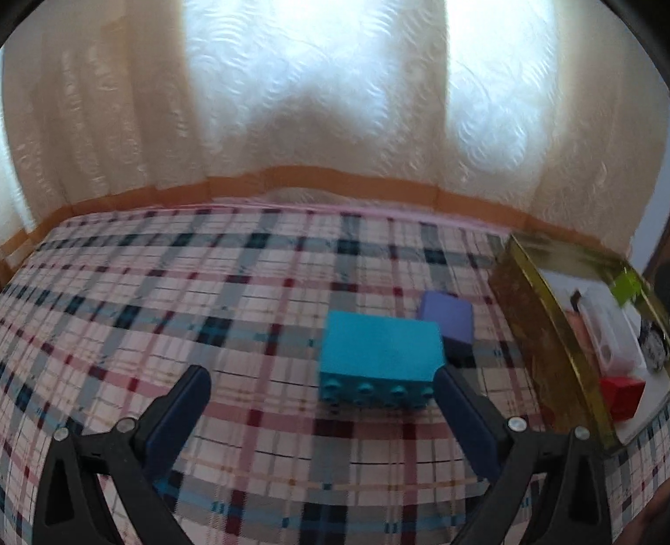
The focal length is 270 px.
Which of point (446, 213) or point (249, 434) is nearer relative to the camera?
point (249, 434)

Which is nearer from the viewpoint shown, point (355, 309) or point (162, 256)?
point (355, 309)

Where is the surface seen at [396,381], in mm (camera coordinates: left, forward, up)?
(-27, 108, -47)

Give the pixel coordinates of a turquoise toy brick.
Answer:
[380,362]

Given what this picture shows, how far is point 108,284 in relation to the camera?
0.180m

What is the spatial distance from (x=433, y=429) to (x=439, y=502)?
1.59 inches

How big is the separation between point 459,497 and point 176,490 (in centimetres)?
13.5

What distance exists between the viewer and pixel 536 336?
0.462 ft

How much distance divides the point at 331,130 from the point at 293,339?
231mm

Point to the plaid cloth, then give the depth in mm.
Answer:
(196, 298), 176 mm

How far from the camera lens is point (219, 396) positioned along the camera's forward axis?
0.122 metres

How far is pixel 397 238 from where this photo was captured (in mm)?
253

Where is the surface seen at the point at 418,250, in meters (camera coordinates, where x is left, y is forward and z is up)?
(-0.077, 0.240, 0.021)

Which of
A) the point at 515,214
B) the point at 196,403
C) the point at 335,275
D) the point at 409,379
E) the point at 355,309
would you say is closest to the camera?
the point at 196,403

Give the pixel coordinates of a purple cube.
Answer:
(446,320)

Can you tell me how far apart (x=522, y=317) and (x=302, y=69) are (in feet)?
0.952

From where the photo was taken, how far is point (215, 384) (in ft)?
0.416

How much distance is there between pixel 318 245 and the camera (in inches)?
9.26

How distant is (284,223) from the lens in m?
0.261

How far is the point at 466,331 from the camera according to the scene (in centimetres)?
15.2
